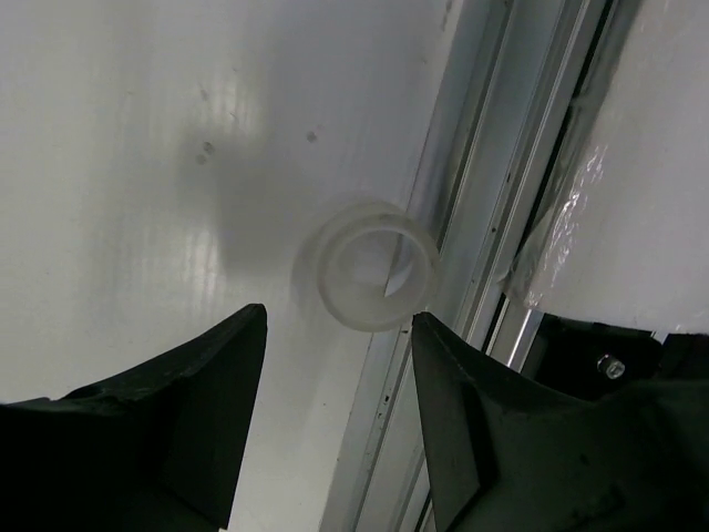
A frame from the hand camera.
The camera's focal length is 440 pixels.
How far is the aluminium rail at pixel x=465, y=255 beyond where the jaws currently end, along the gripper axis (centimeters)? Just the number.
4.9
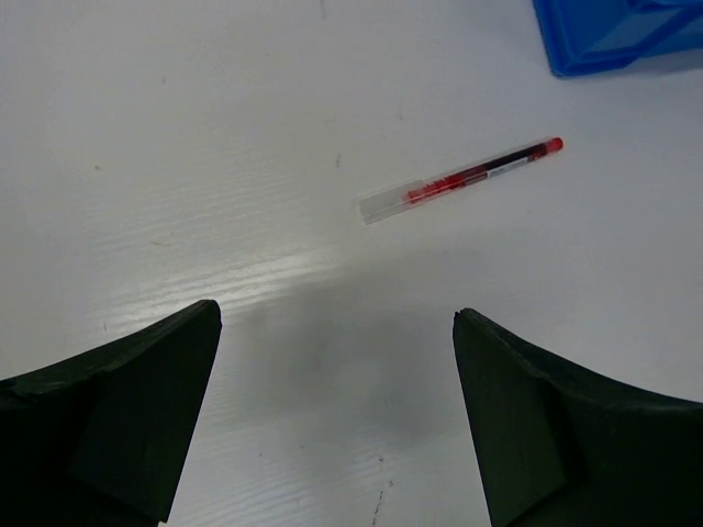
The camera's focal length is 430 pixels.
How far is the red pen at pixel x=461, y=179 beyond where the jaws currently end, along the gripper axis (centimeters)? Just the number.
13.3
